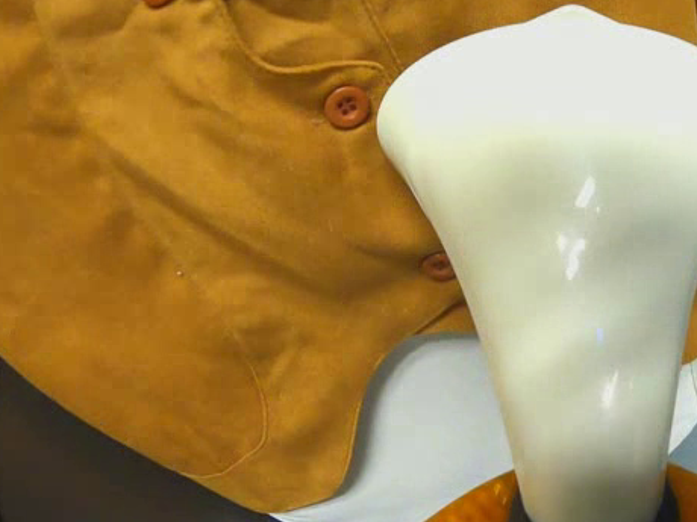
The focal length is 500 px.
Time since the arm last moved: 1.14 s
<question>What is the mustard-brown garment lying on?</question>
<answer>A pale, whitish surface</answer>
<question>Next, the distance between the spot at (288, 3) and the brown button-up shirt @ (221, 123). Tell me briefly.</question>
<answer>Somewhere around 4.5 centimetres.</answer>
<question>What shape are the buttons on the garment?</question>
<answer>The buttons are round.</answer>
<question>How far off is the brown button-up shirt @ (221, 123) from whoever took this picture? Tell me briefly.</question>
<answer>Maybe 14.9 centimetres.</answer>
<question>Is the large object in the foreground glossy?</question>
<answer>Yes, it has shiny highlights on its surface.</answer>
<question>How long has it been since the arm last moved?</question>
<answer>1.14 s</answer>
<question>What's the spatial distance between the spot at (209, 156) and the spot at (290, 20)? Answer in a sentence.</question>
<answer>The distance is about 5.2 centimetres.</answer>
